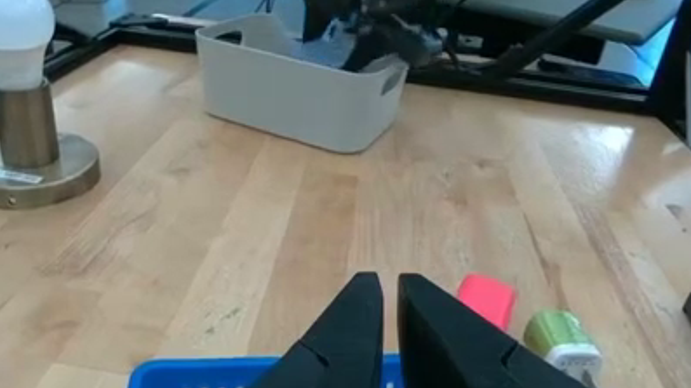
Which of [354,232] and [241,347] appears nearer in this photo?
[241,347]

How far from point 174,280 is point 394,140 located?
0.992ft

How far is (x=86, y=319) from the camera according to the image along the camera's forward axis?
31.6cm

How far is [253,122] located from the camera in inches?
22.11

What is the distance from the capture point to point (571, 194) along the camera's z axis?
1.720ft

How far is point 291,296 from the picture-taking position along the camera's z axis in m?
0.355

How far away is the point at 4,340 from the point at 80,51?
476mm

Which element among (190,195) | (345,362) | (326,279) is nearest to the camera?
(345,362)

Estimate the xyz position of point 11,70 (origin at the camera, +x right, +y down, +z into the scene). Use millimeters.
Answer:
(-230, -85, 380)

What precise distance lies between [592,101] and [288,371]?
779 millimetres

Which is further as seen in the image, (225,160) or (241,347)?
(225,160)

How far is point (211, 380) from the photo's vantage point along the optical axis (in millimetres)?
226

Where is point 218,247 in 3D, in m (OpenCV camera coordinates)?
(-0.088, 0.038, 0.391)

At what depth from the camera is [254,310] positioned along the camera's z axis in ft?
1.115

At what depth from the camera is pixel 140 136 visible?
0.526 meters

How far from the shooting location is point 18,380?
0.900ft

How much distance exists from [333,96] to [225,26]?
0.581ft
